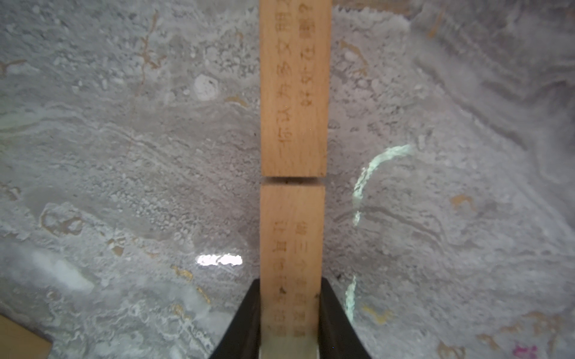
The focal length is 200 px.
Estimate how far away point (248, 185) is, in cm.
9.1
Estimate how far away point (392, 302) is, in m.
0.10
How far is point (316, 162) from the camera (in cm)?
7.4
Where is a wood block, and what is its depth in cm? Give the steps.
Position in the image: (294, 23)
Opposite edges: (260, 88), (328, 88)
Apparent size = 328 − 260 = 68 px
Real size ≈ 2.4 cm
Depth = focal length × real size ÷ apparent size = 200 × 2.4 ÷ 68 = 7.1 cm
